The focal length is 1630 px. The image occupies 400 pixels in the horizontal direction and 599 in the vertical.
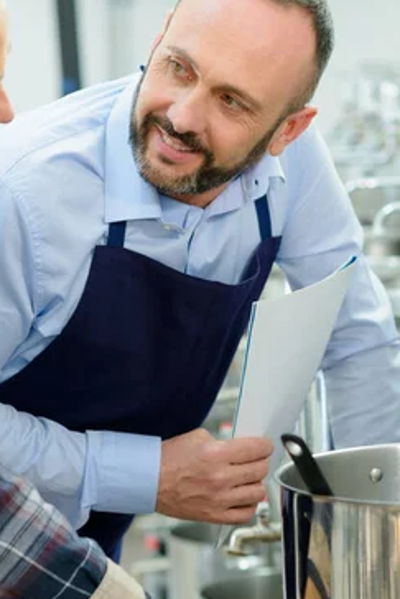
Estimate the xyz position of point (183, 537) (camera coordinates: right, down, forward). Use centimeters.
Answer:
(-3, 47, 319)

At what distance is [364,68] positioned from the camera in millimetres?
6985

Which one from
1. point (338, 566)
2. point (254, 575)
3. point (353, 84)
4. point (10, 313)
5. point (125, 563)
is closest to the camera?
point (338, 566)

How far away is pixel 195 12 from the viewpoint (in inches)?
81.7

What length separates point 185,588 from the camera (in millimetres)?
3136

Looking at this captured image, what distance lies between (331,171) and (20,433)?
0.66 m

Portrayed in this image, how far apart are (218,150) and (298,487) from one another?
54 centimetres

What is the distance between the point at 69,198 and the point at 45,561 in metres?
0.64

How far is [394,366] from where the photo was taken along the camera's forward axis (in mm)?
2396

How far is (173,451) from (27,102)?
5.95 m

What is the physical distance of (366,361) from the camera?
7.84 feet

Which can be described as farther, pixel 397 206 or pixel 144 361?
pixel 397 206

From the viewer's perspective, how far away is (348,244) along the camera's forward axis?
240 cm

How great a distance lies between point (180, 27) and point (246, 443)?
53 centimetres

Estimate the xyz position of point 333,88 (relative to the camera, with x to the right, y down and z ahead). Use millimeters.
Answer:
(627, -994, 7706)

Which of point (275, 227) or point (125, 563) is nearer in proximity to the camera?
point (275, 227)

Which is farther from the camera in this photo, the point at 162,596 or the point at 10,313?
the point at 162,596

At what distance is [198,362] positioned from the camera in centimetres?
218

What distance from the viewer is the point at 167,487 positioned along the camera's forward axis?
83.2 inches

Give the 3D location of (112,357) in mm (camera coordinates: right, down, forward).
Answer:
(-113, 76, 2116)

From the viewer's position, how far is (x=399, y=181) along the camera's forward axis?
3.95m

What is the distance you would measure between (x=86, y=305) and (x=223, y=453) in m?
0.26

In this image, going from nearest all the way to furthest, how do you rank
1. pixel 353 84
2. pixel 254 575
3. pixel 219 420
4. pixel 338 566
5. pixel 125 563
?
pixel 338 566 → pixel 254 575 → pixel 219 420 → pixel 125 563 → pixel 353 84
